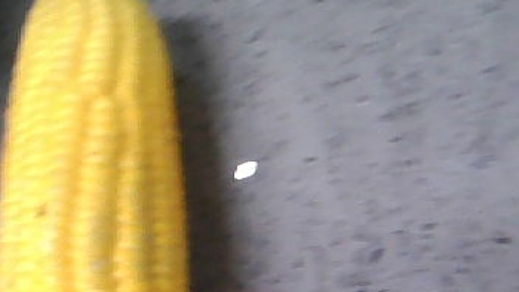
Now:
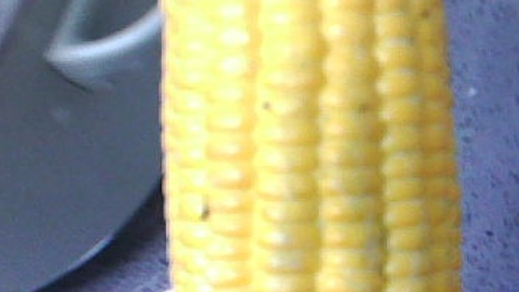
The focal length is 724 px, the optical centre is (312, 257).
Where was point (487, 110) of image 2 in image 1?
[279, 16]
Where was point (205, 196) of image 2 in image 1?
moved
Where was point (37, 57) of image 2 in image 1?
out of view
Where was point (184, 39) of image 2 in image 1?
moved
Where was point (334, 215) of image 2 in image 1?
moved
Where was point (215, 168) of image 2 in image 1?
moved
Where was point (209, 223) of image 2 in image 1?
moved
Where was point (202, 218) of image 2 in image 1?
moved
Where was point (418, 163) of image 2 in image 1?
moved
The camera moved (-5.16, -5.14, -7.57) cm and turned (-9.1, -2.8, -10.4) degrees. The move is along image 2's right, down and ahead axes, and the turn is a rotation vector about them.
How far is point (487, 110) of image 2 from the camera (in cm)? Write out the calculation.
In image 1: (279, 16)
Lens distortion: small
With the camera's turn undone = (279, 16) rotated by (9.1, 2.8, 10.4) degrees = (371, -118)
Parallax in y = -118 - 110 = -228 px
Pixels from centre = -118 - 257 = -375 px
Depth = (focal length * move down - pixels from centre * move ahead) / parallax = (724 * (-5.14) - (-375) * (-7.57)) / (-228) = (-3721.36 - 2838.75) / (-228) = -6560.11 / (-228) = 28.8 cm
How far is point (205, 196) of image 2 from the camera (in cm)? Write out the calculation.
In image 1: it moved, so can't triangulate
Depth by eye: about 9.4 cm
